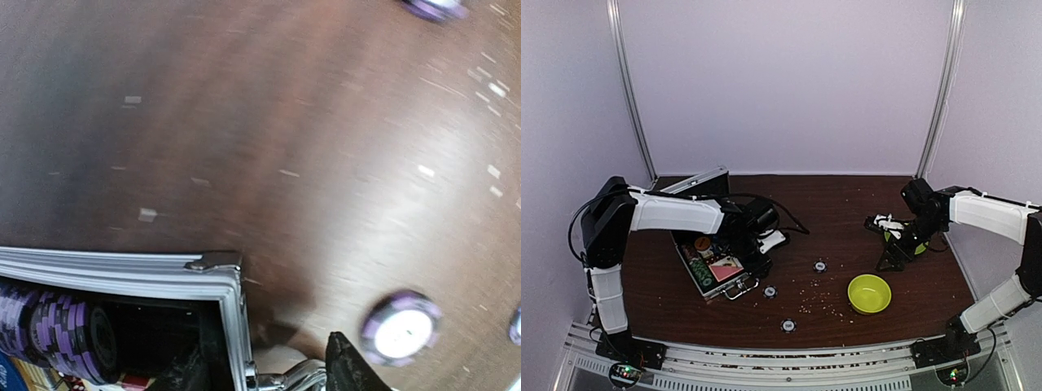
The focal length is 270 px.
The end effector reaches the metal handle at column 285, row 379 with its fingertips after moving 0.007 m right, 0.025 m down and 0.001 m back.
